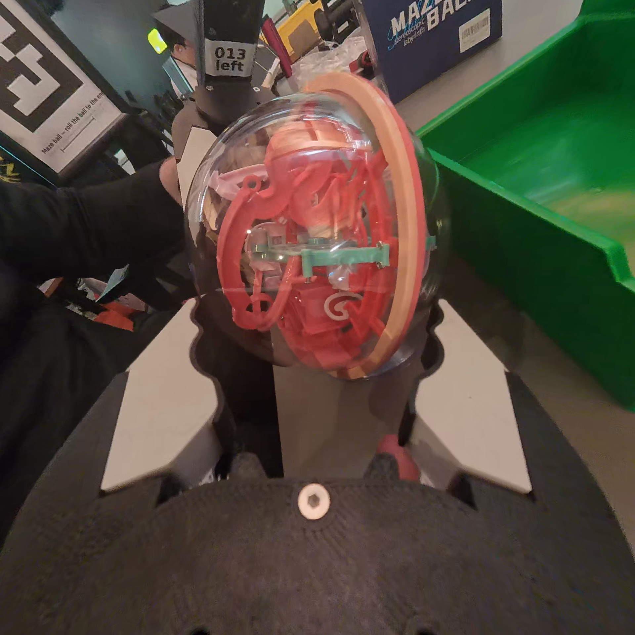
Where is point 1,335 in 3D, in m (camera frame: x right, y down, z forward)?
(-0.292, 0.016, 0.246)

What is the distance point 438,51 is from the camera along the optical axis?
407mm

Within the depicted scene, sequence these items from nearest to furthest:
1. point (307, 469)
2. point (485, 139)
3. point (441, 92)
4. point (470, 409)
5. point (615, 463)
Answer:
point (470, 409) < point (615, 463) < point (307, 469) < point (485, 139) < point (441, 92)

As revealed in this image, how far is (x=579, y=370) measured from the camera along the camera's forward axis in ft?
0.481

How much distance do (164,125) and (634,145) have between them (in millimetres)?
2252

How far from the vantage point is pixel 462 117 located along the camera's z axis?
0.263 m

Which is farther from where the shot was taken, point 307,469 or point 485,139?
point 485,139

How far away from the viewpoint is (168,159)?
0.309m

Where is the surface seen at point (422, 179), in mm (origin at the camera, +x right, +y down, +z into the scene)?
(44, -58, 111)

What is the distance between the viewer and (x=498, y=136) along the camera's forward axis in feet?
0.912

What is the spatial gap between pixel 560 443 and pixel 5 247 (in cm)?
49.7

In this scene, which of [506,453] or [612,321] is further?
[612,321]

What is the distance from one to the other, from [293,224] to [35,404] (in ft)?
0.960

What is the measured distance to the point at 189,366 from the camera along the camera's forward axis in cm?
8.4

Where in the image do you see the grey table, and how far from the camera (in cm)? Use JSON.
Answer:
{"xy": [343, 412], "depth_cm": 20.3}

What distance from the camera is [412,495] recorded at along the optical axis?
50 mm

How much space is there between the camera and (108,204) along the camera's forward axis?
348mm

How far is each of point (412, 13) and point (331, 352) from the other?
0.527 m
